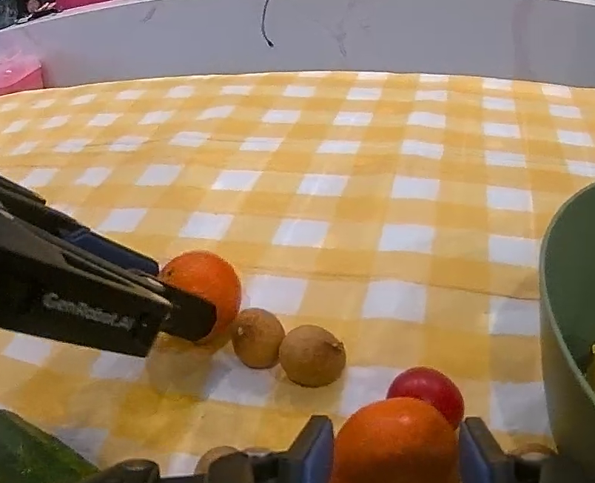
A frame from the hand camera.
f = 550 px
Prompt: Does pixel (x=232, y=391) sit beyond the 11 centimetres mark from the camera?
Response: Yes.

Prompt: Who's farther from the camera here, pixel (x=299, y=407) or pixel (x=340, y=314)?
Response: Pixel (x=340, y=314).

Prompt: For this image, determine the depth of pixel (x=291, y=388).
Response: 23.7 centimetres.

Prompt: how far between pixel (x=318, y=206) and pixel (x=291, y=388)
Response: 14.8 centimetres.

Prompt: Is distance camera to pixel (x=318, y=206) smaller than 56 centimetres?
Response: Yes.

